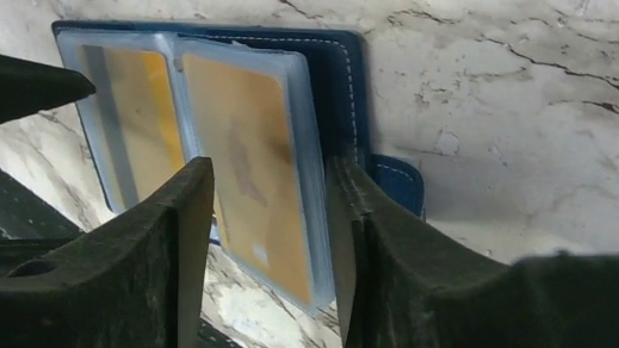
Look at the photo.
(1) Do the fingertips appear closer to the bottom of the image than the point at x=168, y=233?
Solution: No.
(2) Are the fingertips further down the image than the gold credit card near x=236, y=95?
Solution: Yes.
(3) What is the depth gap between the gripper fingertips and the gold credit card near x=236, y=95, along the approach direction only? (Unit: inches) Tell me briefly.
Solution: 1.1 in along the approach axis.
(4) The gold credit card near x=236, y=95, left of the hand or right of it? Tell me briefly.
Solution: Left, as far as I can tell.
